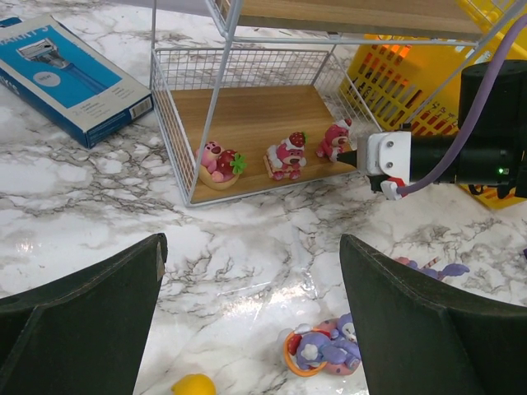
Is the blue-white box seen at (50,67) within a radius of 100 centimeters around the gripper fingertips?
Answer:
yes
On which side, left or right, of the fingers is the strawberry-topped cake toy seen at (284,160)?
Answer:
Right for the strawberry-topped cake toy seen at (284,160).
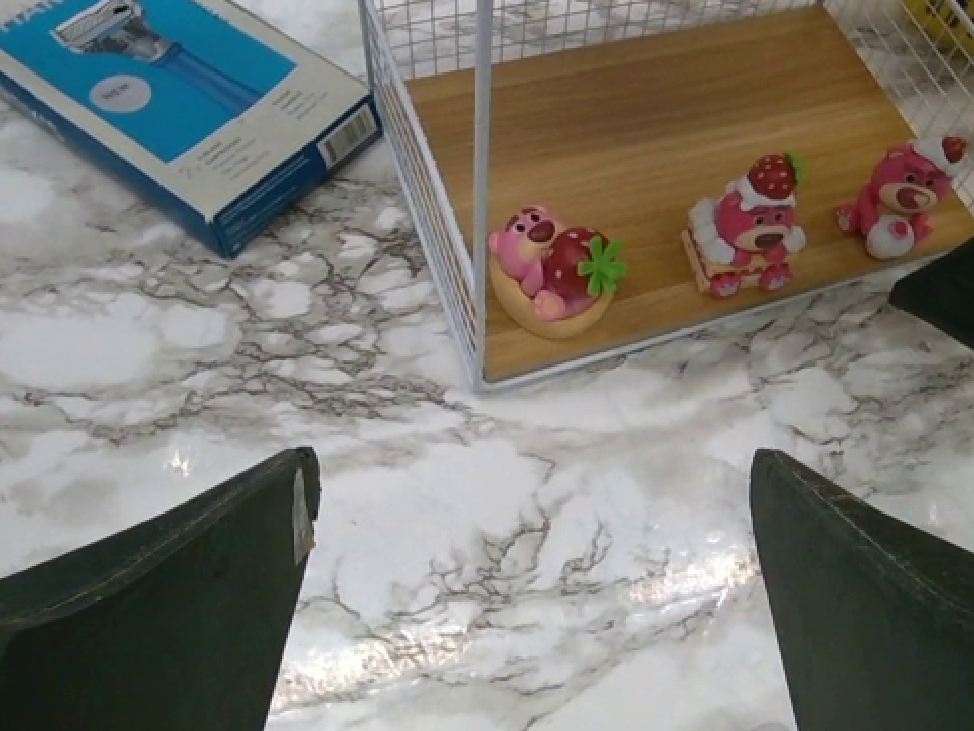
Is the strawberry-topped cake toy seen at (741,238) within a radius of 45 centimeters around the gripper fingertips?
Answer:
yes
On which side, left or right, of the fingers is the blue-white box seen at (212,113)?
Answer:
Left for the blue-white box.
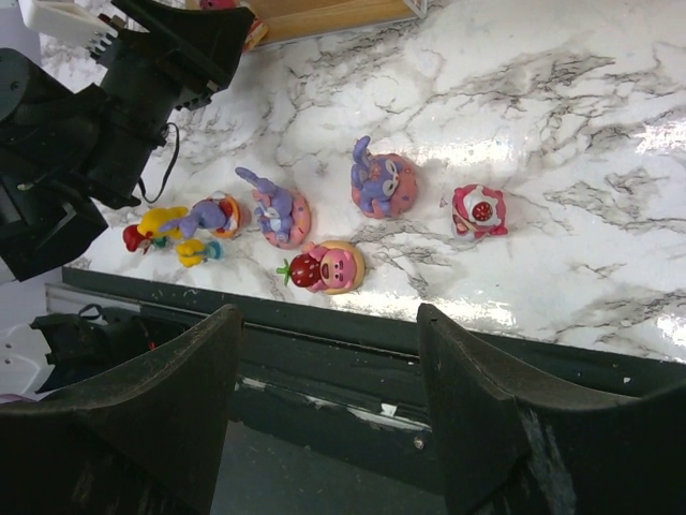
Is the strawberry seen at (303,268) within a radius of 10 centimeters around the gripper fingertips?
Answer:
no
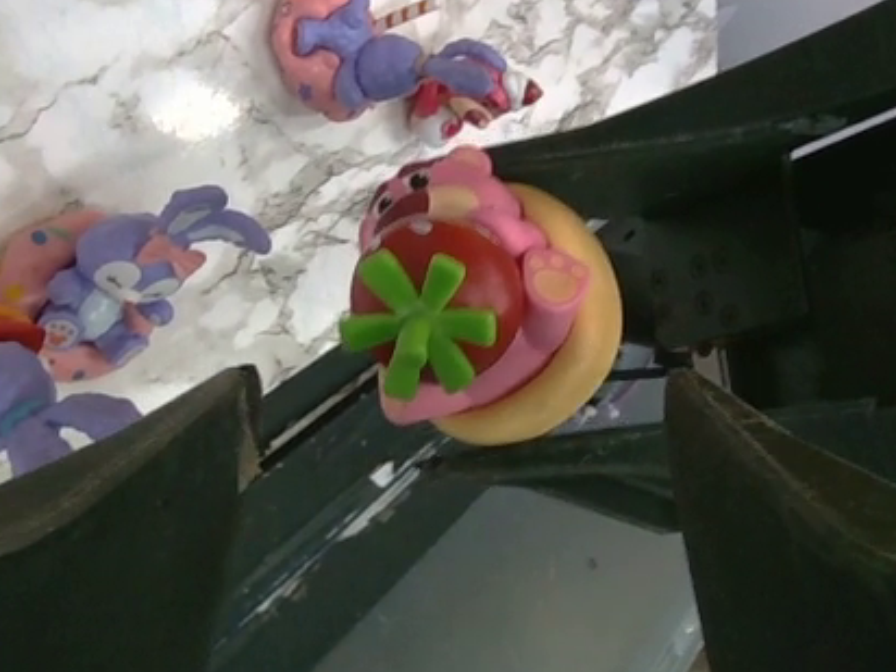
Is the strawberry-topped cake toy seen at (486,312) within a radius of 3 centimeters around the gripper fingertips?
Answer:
yes
